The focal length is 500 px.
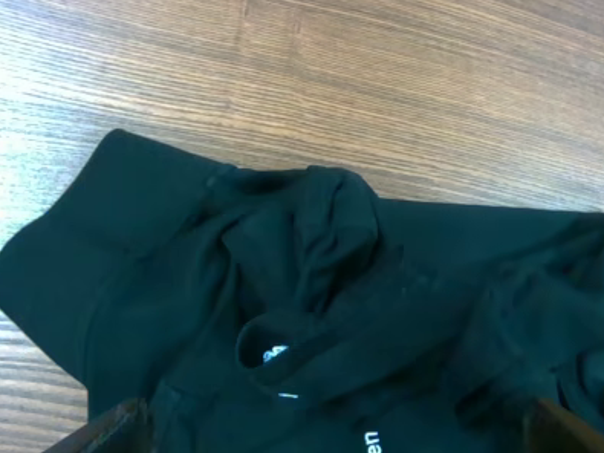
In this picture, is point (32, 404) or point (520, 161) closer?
point (32, 404)

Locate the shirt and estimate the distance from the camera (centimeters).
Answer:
(358, 306), 27.6 centimeters

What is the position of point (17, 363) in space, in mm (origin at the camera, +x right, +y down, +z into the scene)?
(-158, 77, 286)

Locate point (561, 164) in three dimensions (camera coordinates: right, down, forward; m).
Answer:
(0.206, -0.049, 0.378)

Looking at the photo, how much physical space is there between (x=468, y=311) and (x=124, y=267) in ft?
0.66

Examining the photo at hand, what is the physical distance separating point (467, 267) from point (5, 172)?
11.48 inches

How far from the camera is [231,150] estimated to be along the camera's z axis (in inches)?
12.80

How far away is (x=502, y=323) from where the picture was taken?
0.950 ft

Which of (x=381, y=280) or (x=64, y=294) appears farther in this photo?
(x=381, y=280)

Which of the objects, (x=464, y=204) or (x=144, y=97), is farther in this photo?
(x=464, y=204)

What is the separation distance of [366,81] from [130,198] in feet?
0.58

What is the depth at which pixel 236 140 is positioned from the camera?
0.33m

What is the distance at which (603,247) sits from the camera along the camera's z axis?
34.3cm

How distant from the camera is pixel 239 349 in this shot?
0.25m

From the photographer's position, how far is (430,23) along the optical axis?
0.37 meters

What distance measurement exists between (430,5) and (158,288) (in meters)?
0.28

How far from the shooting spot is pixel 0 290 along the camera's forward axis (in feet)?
0.89

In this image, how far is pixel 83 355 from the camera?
0.26 m
